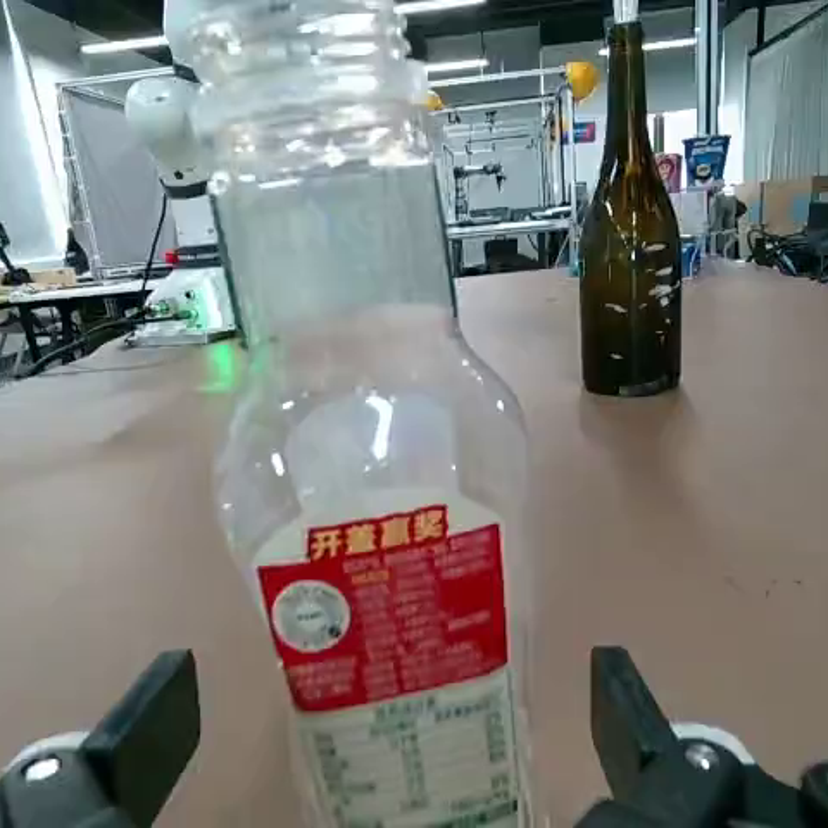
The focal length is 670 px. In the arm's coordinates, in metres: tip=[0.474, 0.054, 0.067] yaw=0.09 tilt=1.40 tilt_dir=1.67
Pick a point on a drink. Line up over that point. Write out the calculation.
Drink: pixel (375, 518)
Where the gripper would land: below the image
Offset right in the image ≈ 0.003 m
Offset up in the image ≈ -0.035 m (measured parallel to the ground, though from here the point appears above the landing spot)
Image right, in the arm's axes = (cos(yaw), sin(yaw)) = (cos(0.09), sin(0.09)) = (0.996, 0.090)
Image up, in the arm's axes = (-sin(yaw), cos(yaw)) = (-0.090, 0.996)
Move = offset right × image right + offset up × image up = 0.003 × (0.996, 0.090) + (-0.035) × (-0.090, 0.996) = (0.006, -0.035) m
Target = tip + move = (0.474, 0.054) + (0.006, -0.035) = (0.480, 0.019) m
Distance to move = √(0.006² + (-0.035)²) = 0.036 m
Lined up already (within 0.02 m)? 0.036 ≥ 0.02, so no
